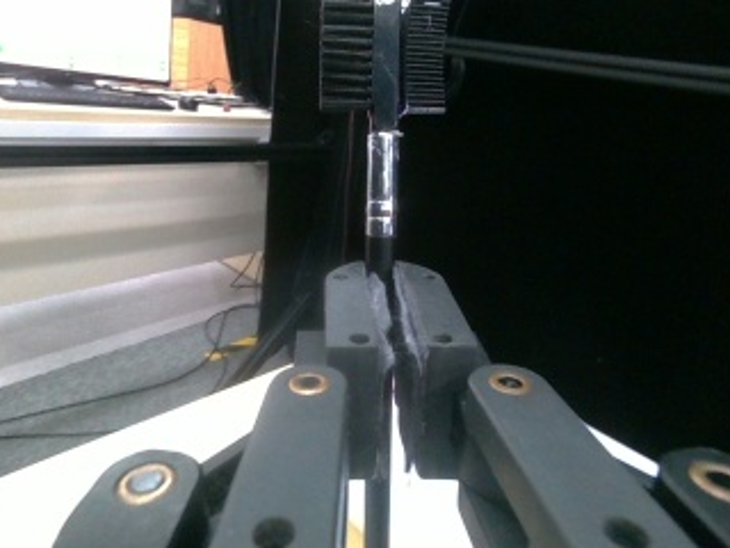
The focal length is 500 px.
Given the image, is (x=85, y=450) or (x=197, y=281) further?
(x=197, y=281)

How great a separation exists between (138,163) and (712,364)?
1.14m

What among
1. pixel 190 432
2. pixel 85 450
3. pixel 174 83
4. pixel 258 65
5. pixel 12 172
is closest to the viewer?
pixel 85 450

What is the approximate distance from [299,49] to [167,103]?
20.50 inches

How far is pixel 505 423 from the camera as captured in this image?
0.07 m

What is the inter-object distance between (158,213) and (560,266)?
1108 mm

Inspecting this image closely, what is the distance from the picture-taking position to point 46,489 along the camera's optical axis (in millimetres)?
313

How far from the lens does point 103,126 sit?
1179 mm

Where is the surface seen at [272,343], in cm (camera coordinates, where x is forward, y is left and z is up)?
(139.5, 26.4, -19.7)

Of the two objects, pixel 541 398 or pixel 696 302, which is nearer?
pixel 541 398

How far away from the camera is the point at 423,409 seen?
0.265ft

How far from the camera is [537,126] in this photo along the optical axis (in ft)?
3.39

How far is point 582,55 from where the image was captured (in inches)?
37.53

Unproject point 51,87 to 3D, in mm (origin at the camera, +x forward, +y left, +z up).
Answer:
(1314, 871, 517)

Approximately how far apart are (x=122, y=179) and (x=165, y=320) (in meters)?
0.59

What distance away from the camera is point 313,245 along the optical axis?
1.39 m

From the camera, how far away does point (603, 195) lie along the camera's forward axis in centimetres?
98.9

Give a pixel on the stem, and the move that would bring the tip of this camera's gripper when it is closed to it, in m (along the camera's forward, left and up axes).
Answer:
[379, 192], offset (-0.010, -0.001, 0.024)
